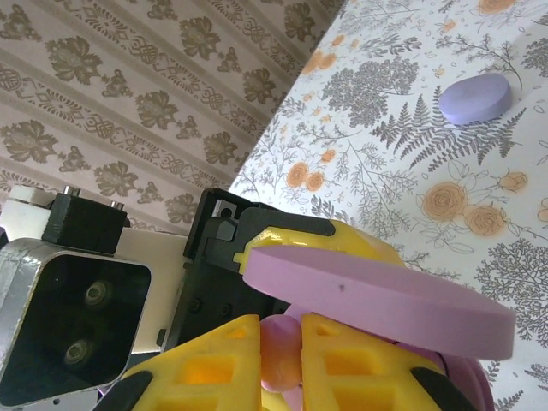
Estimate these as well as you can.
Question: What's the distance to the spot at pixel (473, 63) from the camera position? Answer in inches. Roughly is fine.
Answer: 14

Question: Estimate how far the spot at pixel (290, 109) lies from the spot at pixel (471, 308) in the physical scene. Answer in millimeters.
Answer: 540

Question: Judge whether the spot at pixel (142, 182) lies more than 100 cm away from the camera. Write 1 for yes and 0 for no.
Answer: 0

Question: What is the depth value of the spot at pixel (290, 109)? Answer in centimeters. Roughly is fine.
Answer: 56

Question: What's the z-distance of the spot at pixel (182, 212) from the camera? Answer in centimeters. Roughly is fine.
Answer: 67

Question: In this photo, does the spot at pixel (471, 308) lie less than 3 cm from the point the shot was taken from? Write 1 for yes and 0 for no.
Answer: 0

